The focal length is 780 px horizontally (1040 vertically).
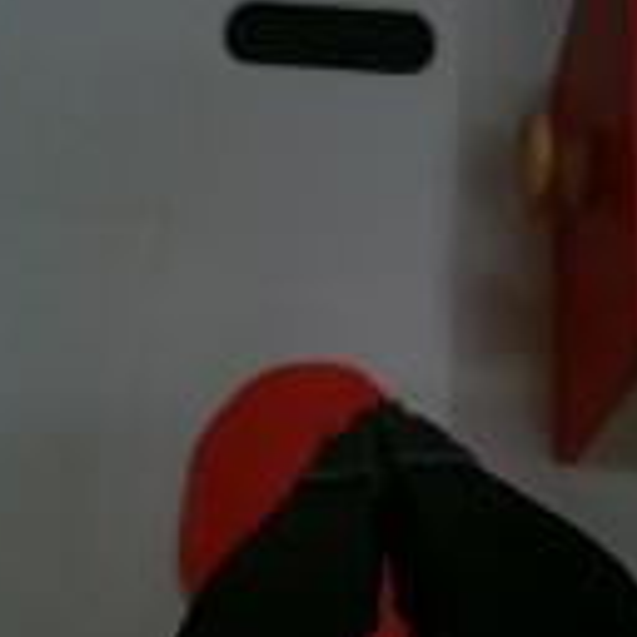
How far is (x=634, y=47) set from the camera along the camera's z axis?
198 mm

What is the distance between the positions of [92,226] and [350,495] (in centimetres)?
21.3

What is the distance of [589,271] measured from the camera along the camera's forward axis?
23.0 centimetres

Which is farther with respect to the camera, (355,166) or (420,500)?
(355,166)

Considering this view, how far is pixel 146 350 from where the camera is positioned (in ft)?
0.920

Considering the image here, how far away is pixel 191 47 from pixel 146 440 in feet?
0.399

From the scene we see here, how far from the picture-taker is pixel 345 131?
30.4cm

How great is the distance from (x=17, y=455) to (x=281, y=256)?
10.7 cm

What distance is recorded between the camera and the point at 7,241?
293 millimetres

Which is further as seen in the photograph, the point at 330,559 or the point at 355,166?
the point at 355,166

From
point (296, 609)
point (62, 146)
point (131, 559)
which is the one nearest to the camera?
point (296, 609)

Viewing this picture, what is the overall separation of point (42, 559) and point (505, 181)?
0.642ft

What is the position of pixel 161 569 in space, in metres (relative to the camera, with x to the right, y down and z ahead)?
(-0.052, 0.063, 0.260)

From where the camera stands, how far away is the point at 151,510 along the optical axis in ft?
0.869

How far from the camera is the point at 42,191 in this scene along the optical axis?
298mm

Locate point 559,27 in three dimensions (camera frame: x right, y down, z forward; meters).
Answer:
(0.098, -0.089, 0.316)

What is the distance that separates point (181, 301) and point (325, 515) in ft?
0.634

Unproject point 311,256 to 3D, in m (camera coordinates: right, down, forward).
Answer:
(-0.003, -0.017, 0.290)

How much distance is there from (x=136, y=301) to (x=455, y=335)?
4.57 inches

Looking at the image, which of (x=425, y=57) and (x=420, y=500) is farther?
(x=425, y=57)

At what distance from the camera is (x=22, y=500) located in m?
0.266

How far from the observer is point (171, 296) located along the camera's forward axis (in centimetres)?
28.6

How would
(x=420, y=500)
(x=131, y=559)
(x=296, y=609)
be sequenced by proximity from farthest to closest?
1. (x=131, y=559)
2. (x=420, y=500)
3. (x=296, y=609)
